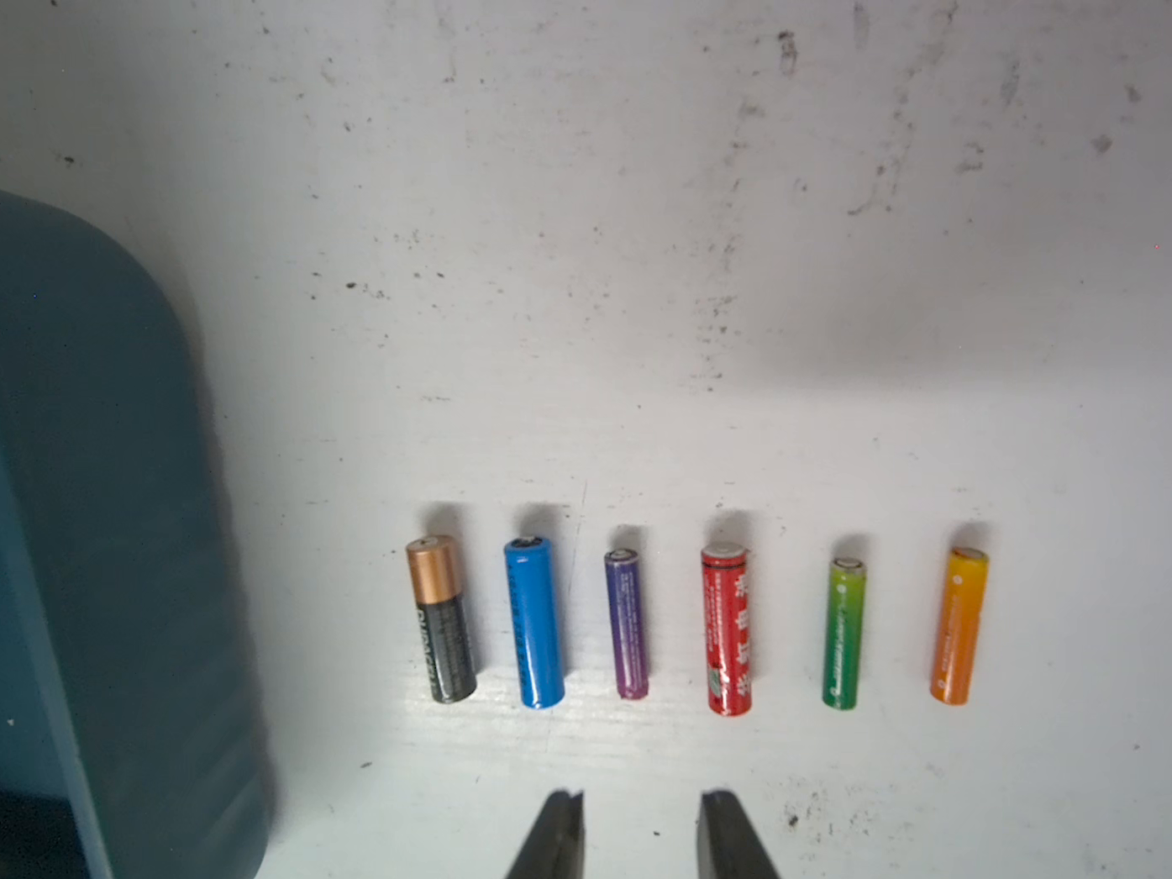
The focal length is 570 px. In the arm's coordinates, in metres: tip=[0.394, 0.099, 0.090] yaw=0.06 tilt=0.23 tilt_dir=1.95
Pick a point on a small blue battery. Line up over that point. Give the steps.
Small blue battery: pixel (528, 555)
Where the gripper would land: (649, 614)
Error right in the image ≈ -0.035 m
Error up in the image ≈ 0.019 m
Image right, in the arm's axes = (cos(yaw), sin(yaw)) = (cos(0.06), sin(0.06)) = (0.998, 0.060)
Image up, in the arm's axes = (-sin(yaw), cos(yaw)) = (-0.060, 0.998)
Move = error right * image right + error up * image up = -0.035 * (0.998, 0.060) + 0.019 * (-0.060, 0.998) = (-0.036, 0.017) m
Goal = tip + move = (0.394, 0.099) + (-0.036, 0.017) = (0.358, 0.116) m
Length of the move = sqrt((-0.036)^2 + 0.017^2) = 0.040 m
Already lined up (within 0.02 m)? 0.040 >= 0.02, so no
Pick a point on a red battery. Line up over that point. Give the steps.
Red battery: pixel (723, 558)
Where the gripper would land: (649, 614)
Error right in the image ≈ 0.021 m
Error up in the image ≈ 0.020 m
Image right, in the arm's axes = (cos(yaw), sin(yaw)) = (cos(0.06), sin(0.06)) = (0.998, 0.060)
Image up, in the arm's axes = (-sin(yaw), cos(yaw)) = (-0.060, 0.998)
Move = error right * image right + error up * image up = 0.021 * (0.998, 0.060) + 0.020 * (-0.060, 0.998) = (0.020, 0.021) m
Goal = tip + move = (0.394, 0.099) + (0.020, 0.021) = (0.414, 0.120) m
Length of the move = sqrt(0.020^2 + 0.021^2) = 0.029 m
Already lined up (within 0.02 m)? 0.029 >= 0.02, so no
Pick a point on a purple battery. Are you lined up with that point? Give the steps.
Purple battery: pixel (622, 572)
Where the gripper would land: (649, 614)
Error right in the image ≈ -0.008 m
Error up in the image ≈ 0.014 m
Image right, in the arm's axes = (cos(yaw), sin(yaw)) = (cos(0.06), sin(0.06)) = (0.998, 0.060)
Image up, in the arm's axes = (-sin(yaw), cos(yaw)) = (-0.060, 0.998)
Move = error right * image right + error up * image up = -0.008 * (0.998, 0.060) + 0.014 * (-0.060, 0.998) = (-0.009, 0.013) m
Goal = tip + move = (0.394, 0.099) + (-0.009, 0.013) = (0.385, 0.112) m
Length of the move = sqrt((-0.009)^2 + 0.013^2) = 0.016 m
Lined up (within 0.02 m)? 0.016 < 0.02, so yes
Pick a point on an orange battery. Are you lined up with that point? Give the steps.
Orange battery: pixel (970, 565)
Where the gripper would land: (649, 614)
Error right in the image ≈ 0.089 m
Error up in the image ≈ 0.019 m
Image right, in the arm's axes = (cos(yaw), sin(yaw)) = (cos(0.06), sin(0.06)) = (0.998, 0.060)
Image up, in the arm's axes = (-sin(yaw), cos(yaw)) = (-0.060, 0.998)
Move = error right * image right + error up * image up = 0.089 * (0.998, 0.060) + 0.019 * (-0.060, 0.998) = (0.088, 0.024) m
Goal = tip + move = (0.394, 0.099) + (0.088, 0.024) = (0.482, 0.123) m
Length of the move = sqrt(0.088^2 + 0.024^2) = 0.091 m
Lined up (within 0.02 m)? 0.091 >= 0.02, so no
